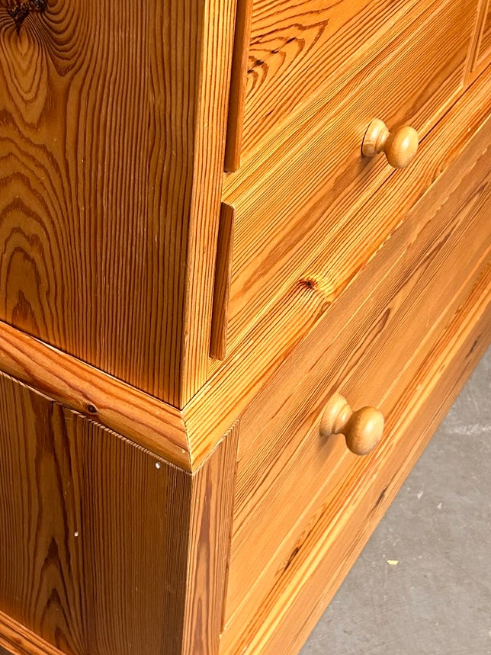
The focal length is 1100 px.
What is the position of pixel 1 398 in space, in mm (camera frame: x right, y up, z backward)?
(-215, -62, -972)

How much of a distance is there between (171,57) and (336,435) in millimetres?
673

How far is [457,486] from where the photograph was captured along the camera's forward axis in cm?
163

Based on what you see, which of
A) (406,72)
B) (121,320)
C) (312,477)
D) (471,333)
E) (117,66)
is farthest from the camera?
(471,333)

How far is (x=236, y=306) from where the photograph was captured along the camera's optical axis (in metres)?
0.87

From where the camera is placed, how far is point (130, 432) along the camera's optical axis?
89 centimetres

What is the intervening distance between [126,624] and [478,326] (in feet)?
2.68

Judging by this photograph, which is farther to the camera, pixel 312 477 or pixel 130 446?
pixel 312 477

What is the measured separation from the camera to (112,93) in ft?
2.40

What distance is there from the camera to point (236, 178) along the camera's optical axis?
784 mm

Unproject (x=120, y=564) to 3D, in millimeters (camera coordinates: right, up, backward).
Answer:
(-115, -213, -1021)

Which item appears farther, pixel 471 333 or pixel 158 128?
pixel 471 333

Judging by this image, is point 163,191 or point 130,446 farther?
point 130,446

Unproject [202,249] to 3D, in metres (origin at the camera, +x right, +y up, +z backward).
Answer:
(-0.03, 0.06, -0.79)

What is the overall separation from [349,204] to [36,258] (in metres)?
0.30

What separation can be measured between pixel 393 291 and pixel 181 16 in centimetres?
64

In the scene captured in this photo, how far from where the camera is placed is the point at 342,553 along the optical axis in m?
1.44

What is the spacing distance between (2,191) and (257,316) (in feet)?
0.76

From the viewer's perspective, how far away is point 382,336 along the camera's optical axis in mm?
1289

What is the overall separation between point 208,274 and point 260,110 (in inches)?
5.1

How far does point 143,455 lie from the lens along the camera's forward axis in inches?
35.5

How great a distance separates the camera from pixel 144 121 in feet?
2.40

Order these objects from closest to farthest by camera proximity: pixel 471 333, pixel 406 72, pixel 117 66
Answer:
1. pixel 117 66
2. pixel 406 72
3. pixel 471 333
